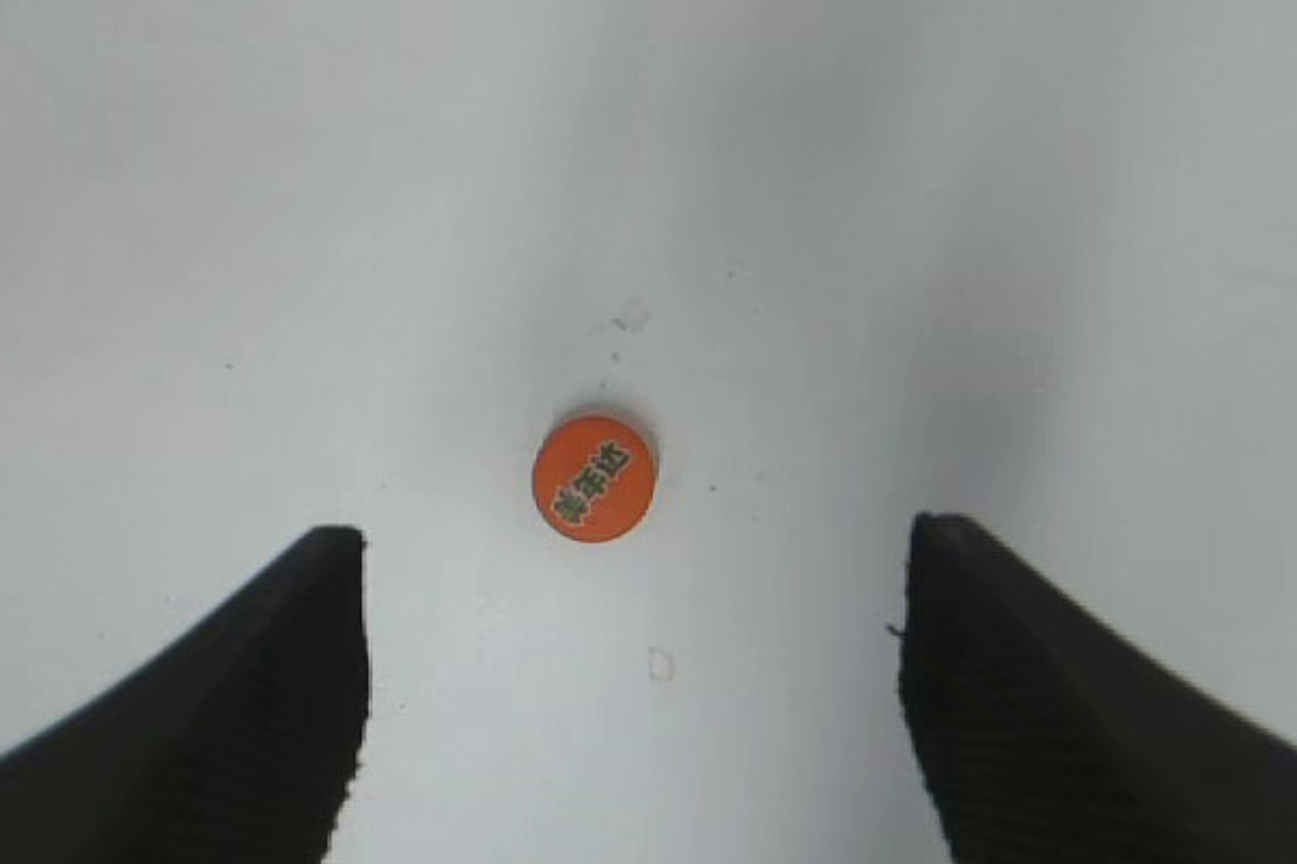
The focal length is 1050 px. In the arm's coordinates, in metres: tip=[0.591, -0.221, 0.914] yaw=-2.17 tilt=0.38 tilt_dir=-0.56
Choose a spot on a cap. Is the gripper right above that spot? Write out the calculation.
Cap: at (595, 470)
Where the gripper would land: (643, 471)
Error right in the image ≈ -0.011 m
Error up in the image ≈ 0.001 m
Image right, in the arm's axes = (cos(yaw), sin(yaw)) = (cos(-2.17), sin(-2.17)) = (-0.564, -0.826)
Image up, in the arm's axes = (-sin(yaw), cos(yaw)) = (0.826, -0.564)
Move = error right × image right + error up × image up = -0.011 × (-0.564, -0.826) + 0.001 × (0.826, -0.564) = (0.007, 0.009) m
Goal = tip + move = (0.591, -0.221) + (0.007, 0.009) = (0.598, -0.212) m
Distance to move = √(0.007² + 0.009²) = 0.011 m
Lined up (within 0.02 m)? 0.011 < 0.02, so yes
